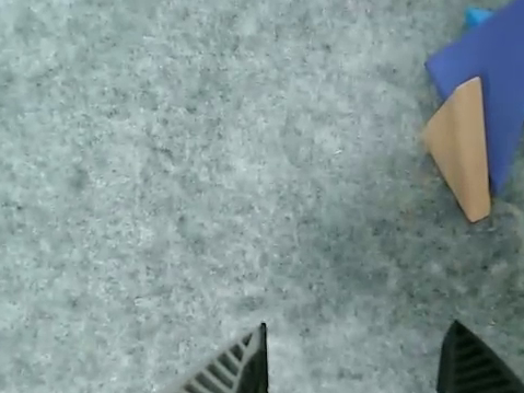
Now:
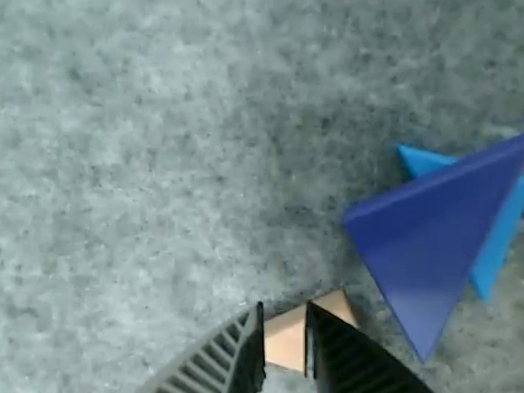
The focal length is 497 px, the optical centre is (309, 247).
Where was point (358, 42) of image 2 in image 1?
out of view
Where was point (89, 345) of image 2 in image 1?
[206, 185]
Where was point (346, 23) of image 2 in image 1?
out of view
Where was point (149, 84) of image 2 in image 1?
out of view
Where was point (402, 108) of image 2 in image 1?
out of view
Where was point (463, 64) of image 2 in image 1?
out of view
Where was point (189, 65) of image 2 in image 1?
out of view
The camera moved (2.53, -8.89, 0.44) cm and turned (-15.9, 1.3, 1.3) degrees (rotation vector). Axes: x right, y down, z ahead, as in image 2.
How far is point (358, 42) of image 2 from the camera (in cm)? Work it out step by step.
Match in image 1: out of view, so can't triangulate
Depth: about 11.9 cm
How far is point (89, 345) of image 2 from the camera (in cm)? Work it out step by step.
Match in image 1: (206, 185)
Lens distortion: small
Without the rotation = (206, 185) rotated by (15.9, -1.3, -1.3) degrees = (182, 38)
Disparity in y = 38 - 345 = -307 px
Pixels from centre = 38 - 247 = -209 px
Depth = (focal length * move down - pixels from centre * move ahead) / disparity = (497 * (-8.89) - (-209) * 0.44) / (-307) = (-4418.33 - (-91.96)) / (-307) = -4326.37 / (-307) = 14.1 cm
